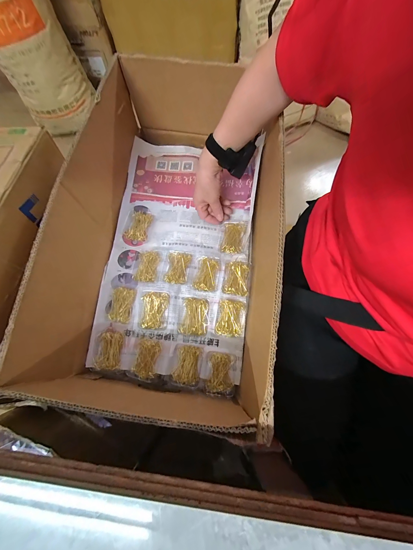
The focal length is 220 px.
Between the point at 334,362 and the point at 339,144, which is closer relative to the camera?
the point at 334,362

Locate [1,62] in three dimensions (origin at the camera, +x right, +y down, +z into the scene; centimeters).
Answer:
(-92.0, -95.5, 99.4)

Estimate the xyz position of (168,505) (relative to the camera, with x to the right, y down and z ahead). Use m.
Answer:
(-0.029, 0.175, 0.168)

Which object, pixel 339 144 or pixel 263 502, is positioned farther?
pixel 339 144

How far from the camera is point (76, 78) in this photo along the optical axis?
1.178 metres

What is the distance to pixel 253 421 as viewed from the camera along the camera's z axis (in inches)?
9.93

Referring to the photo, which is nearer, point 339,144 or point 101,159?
point 101,159

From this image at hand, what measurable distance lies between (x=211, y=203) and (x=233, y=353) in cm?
31.2

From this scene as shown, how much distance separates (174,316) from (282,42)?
1.457ft

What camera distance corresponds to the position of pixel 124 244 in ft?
1.688

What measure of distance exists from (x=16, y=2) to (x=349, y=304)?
5.017 ft

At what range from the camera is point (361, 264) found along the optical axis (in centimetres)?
21.7

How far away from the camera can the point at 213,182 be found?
0.441 metres

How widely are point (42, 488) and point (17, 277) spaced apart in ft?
1.104

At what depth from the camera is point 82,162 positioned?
0.382 meters

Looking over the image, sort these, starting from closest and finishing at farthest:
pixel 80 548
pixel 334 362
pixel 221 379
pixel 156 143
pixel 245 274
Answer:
pixel 80 548
pixel 334 362
pixel 221 379
pixel 245 274
pixel 156 143

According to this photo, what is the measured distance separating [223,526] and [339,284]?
28.9cm

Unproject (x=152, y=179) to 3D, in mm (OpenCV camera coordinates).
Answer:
(-139, -243, 566)

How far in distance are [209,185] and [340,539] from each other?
47.5 centimetres

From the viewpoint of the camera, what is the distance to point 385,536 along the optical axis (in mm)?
164

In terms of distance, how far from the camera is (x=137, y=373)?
0.425m

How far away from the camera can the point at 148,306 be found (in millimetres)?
451

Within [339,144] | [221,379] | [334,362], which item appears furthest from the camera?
[339,144]
